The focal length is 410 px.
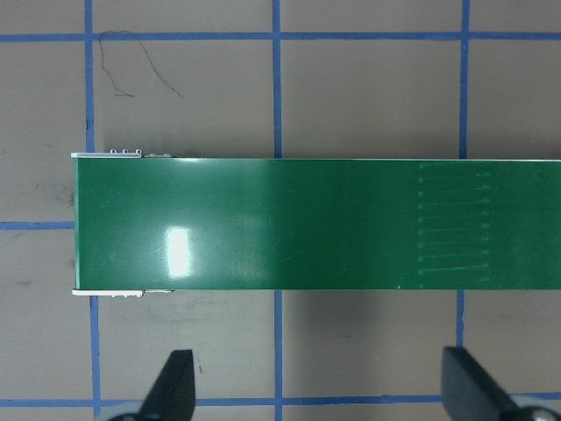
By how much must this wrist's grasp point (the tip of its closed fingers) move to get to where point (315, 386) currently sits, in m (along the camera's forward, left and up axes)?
(0.380, -0.029, -0.177)

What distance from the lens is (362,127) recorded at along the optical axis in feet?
1.735

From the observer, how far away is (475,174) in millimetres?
464

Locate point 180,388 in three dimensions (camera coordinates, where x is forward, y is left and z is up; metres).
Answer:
(0.127, 0.033, -0.056)

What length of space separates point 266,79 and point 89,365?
1.454 ft

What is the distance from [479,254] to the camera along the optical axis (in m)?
0.466

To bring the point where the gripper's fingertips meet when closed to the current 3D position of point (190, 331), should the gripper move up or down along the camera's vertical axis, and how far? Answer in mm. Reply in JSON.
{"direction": "down", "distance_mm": 103}

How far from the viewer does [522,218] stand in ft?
1.525

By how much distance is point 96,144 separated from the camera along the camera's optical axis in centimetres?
52.7

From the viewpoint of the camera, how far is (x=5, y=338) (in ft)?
1.752

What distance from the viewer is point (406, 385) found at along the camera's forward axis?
541mm

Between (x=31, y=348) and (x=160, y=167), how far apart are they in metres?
0.311

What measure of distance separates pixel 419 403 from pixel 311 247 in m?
0.275

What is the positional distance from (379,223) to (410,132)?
0.144 metres

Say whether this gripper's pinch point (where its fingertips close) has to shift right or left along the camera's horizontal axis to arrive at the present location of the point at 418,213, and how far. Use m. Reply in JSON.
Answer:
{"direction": "right", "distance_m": 0.142}

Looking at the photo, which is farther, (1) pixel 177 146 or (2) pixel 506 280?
(1) pixel 177 146

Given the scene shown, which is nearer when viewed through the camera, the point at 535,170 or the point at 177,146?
the point at 535,170

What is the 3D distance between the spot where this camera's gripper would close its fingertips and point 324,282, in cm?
30.8

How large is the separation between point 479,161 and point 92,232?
0.449 m

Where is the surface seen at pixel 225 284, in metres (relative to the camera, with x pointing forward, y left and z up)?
(0.465, 0.067, -0.086)

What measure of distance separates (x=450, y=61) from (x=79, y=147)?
0.496 m

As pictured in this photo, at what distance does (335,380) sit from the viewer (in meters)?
0.540

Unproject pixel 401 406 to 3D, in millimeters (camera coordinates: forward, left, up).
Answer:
(543, -158, -264)

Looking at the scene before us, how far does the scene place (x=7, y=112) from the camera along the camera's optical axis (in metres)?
0.524

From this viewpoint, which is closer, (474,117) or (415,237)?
(415,237)
